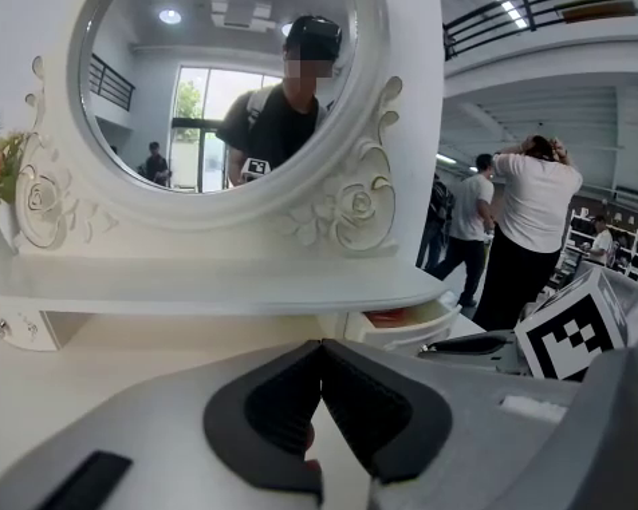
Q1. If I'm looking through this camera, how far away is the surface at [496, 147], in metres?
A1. 2.87

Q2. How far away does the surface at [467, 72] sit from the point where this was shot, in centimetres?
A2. 147

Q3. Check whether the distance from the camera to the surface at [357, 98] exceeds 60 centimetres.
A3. no

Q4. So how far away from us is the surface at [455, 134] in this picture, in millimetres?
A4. 2963

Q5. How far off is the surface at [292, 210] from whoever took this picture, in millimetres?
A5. 291

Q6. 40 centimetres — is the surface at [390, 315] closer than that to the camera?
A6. yes

